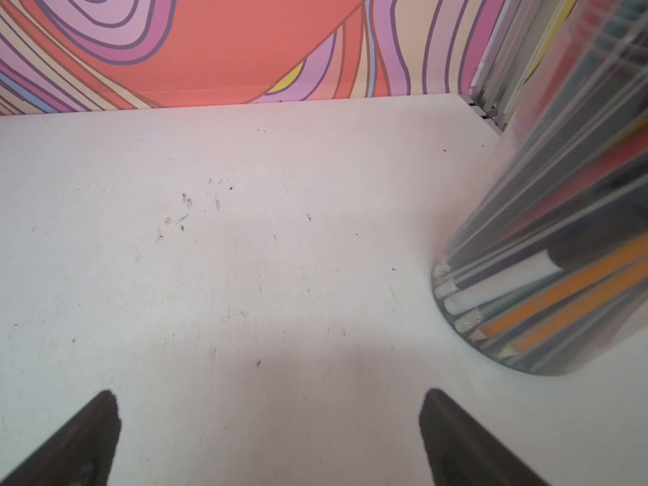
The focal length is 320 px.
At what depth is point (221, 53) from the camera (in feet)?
1.143

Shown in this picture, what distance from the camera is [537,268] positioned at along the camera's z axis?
0.159 metres

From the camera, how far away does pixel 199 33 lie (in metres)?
0.330

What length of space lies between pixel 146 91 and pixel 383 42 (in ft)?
0.948

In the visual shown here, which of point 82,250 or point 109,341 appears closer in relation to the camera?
point 109,341

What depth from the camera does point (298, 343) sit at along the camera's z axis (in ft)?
0.615

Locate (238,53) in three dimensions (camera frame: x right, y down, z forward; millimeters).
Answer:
(-101, -205, 353)

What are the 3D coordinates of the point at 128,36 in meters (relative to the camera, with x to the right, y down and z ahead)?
(-0.216, -0.213, 0.315)

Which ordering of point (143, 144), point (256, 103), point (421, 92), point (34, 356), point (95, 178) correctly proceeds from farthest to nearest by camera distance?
1. point (421, 92)
2. point (256, 103)
3. point (143, 144)
4. point (95, 178)
5. point (34, 356)

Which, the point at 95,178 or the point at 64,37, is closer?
the point at 95,178

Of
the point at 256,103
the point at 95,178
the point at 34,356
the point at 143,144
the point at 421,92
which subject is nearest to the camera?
the point at 34,356

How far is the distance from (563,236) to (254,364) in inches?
5.92

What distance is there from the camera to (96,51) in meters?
0.317

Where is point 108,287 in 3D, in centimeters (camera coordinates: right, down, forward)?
(-14.1, 2.7, 19.1)

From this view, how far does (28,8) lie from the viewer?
0.913 feet

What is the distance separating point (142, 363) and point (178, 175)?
162mm

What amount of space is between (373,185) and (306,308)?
133 millimetres

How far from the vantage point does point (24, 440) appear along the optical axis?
13.5cm

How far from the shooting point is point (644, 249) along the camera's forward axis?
5.36 inches

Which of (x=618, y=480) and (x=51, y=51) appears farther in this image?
(x=51, y=51)

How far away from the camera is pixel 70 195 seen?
23.9cm

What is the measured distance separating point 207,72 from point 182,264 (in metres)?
0.255

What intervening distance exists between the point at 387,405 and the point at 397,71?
36.7 centimetres
